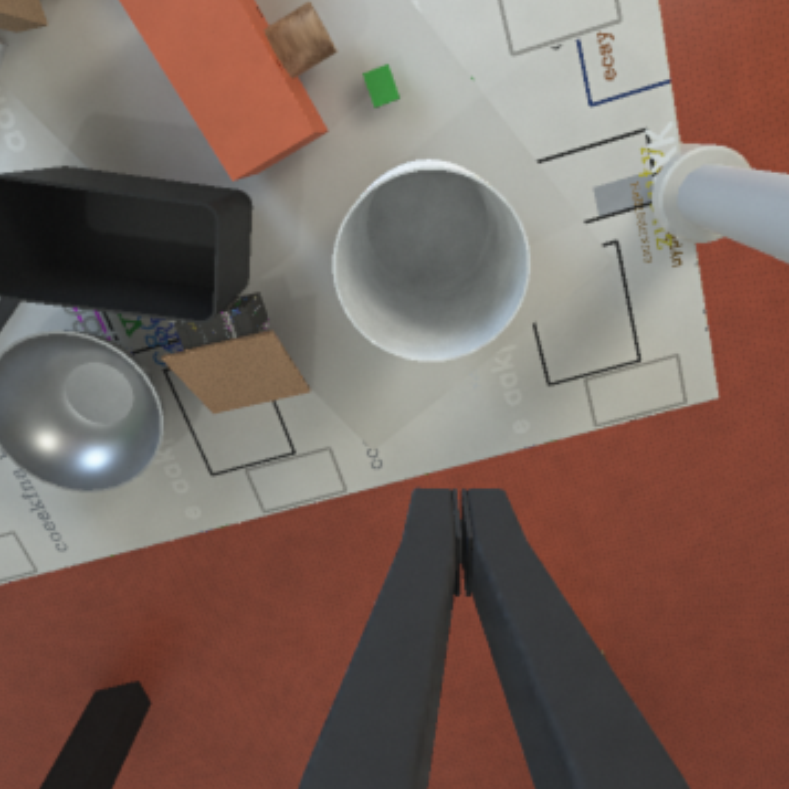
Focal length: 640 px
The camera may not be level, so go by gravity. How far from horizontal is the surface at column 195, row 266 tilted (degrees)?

0°

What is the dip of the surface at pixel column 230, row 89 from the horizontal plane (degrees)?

0°

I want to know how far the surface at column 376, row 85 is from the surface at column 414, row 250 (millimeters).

154 millimetres

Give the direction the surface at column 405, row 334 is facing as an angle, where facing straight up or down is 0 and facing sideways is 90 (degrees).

89°

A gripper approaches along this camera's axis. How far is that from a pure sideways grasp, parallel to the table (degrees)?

66°

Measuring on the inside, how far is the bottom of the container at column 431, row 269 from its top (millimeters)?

200 millimetres

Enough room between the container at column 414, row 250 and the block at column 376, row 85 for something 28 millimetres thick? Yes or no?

Yes

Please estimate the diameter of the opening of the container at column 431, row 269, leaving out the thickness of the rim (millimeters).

129 millimetres

